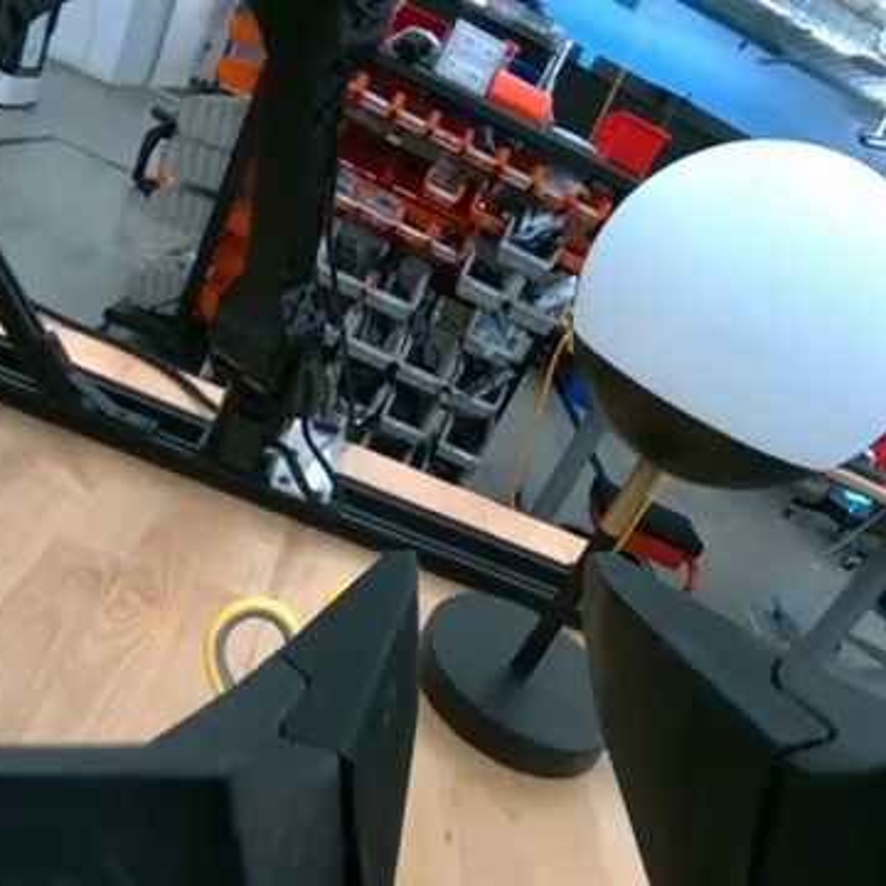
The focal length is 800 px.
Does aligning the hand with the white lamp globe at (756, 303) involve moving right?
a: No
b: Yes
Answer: b: Yes
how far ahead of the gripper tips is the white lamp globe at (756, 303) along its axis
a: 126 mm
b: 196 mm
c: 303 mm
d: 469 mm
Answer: c: 303 mm
